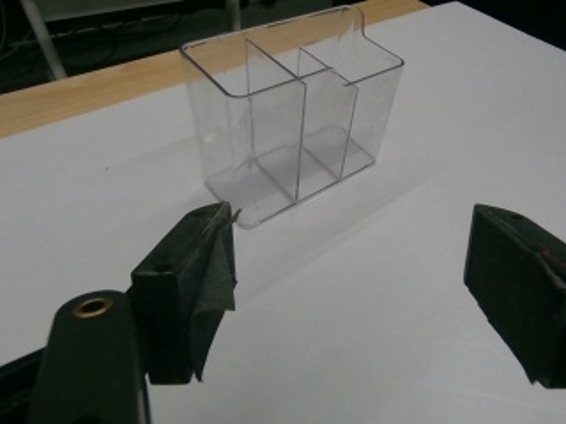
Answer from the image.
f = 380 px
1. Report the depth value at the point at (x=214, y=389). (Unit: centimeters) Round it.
19
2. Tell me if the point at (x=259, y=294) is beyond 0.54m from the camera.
no
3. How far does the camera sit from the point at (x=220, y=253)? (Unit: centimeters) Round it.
9
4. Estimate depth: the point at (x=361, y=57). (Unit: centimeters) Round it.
26
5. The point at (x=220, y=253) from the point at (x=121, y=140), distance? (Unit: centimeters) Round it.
26
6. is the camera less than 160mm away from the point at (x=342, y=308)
no
